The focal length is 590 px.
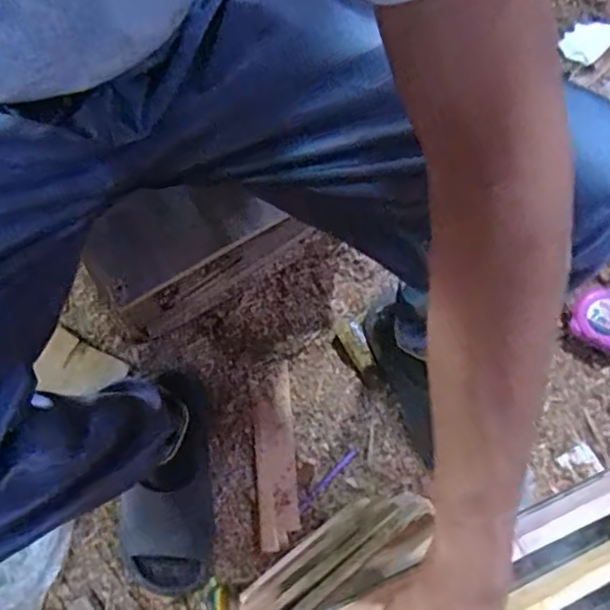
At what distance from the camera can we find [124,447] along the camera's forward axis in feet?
1.785

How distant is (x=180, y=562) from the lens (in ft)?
2.188

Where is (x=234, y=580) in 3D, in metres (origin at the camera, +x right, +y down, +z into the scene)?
(-0.084, 0.331, 0.703)

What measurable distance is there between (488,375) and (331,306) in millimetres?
488

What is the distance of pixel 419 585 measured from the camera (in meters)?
0.346

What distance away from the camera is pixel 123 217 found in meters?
0.560

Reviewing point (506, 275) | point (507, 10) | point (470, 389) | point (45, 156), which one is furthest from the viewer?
point (45, 156)

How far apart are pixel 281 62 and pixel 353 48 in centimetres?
5.3

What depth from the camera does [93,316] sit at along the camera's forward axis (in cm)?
73.3

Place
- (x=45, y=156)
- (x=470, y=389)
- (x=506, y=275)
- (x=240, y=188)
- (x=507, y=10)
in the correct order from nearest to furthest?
(x=507, y=10), (x=506, y=275), (x=470, y=389), (x=45, y=156), (x=240, y=188)

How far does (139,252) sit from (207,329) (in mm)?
206

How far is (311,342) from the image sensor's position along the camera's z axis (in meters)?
0.759

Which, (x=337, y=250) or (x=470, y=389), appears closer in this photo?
(x=470, y=389)

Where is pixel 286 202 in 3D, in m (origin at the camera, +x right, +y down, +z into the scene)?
(-0.016, -0.086, 0.488)

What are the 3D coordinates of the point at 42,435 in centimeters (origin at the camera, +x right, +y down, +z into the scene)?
(-18.8, 9.4, 42.0)

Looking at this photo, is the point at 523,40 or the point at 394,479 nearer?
the point at 523,40

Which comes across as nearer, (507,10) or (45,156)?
(507,10)

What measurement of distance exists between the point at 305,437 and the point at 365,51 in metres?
0.484

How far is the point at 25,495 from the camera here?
414mm

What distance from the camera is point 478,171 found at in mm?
254

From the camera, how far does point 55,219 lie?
0.403 metres

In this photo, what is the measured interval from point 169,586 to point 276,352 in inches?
11.80

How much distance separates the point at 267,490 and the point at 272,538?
2.17 inches
